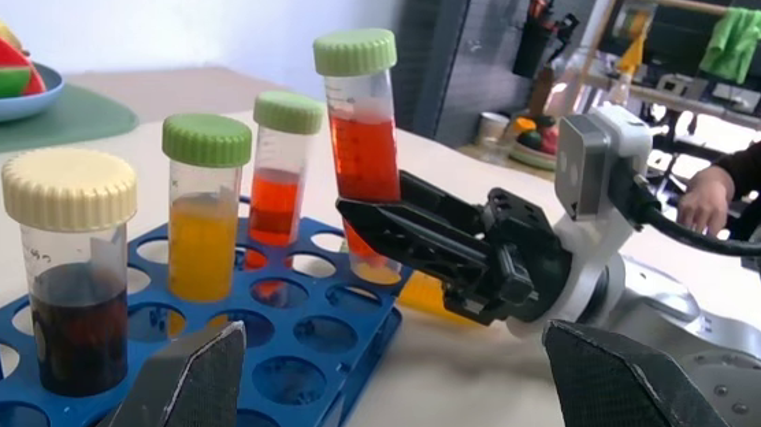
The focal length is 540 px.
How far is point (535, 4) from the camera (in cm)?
147.5
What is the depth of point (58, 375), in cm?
16.7
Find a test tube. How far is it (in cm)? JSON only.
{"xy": [70, 199], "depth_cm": 13.9}
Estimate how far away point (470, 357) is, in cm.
31.3
